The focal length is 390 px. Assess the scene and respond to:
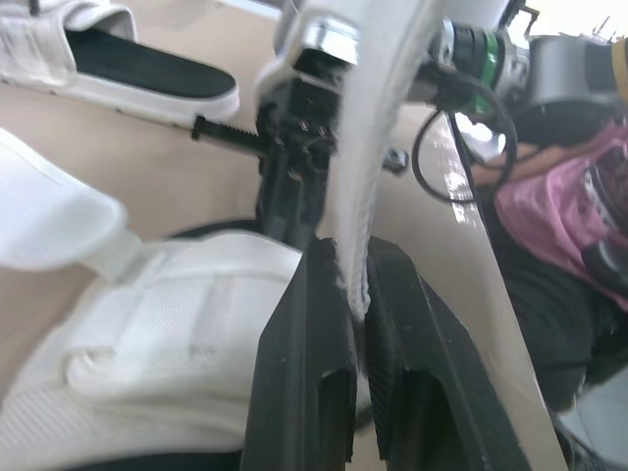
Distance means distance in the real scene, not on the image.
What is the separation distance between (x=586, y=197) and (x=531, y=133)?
2.212 ft

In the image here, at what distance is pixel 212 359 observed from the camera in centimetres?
10.2

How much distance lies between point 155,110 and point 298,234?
17.3 cm

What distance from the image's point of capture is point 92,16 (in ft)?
0.956

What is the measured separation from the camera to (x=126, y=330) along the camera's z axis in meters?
0.112

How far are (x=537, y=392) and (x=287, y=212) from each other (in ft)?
0.538

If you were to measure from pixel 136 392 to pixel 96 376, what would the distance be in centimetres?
1.3

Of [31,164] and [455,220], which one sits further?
[455,220]

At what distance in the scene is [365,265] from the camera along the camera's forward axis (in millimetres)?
71

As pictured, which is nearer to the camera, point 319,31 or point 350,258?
point 350,258

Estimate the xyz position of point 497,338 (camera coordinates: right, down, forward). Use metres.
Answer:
(0.109, 0.062, 0.229)

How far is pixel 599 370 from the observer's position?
0.792 m

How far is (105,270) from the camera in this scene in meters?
0.143

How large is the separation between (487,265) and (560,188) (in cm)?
71.3

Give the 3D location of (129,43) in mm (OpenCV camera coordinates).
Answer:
(-157, -161, 321)

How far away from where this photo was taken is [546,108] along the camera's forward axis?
271 millimetres

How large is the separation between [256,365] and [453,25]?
11.17 inches

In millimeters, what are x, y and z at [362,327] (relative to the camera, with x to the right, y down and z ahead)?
(8, 16, 67)

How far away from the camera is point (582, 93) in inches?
10.27

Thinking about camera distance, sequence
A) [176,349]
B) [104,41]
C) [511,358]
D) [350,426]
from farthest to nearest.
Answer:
[104,41], [511,358], [176,349], [350,426]

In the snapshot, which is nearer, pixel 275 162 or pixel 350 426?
pixel 350 426

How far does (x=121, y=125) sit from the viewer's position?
0.956ft

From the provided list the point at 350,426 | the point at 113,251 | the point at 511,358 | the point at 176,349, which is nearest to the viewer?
the point at 350,426
